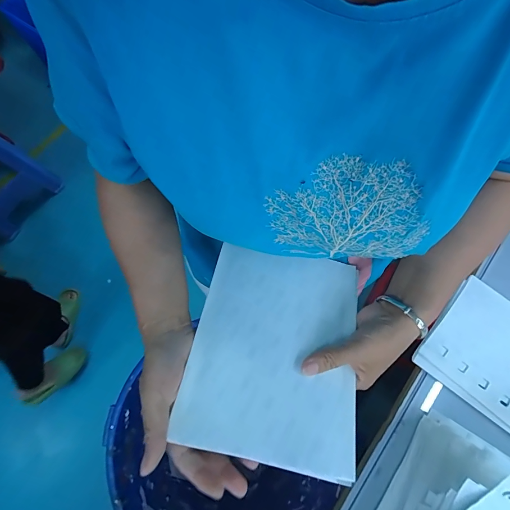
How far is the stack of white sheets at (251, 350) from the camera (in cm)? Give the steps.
Edges: (261, 252), (261, 464)
Actual size ≈ 22.5 cm
Size in pixels = 464 - 252 = 212 px
Focal length ≈ 310 px
Distance = focal length · actual size / size in pixels = 310 · 22.5 / 212 = 32.9 cm
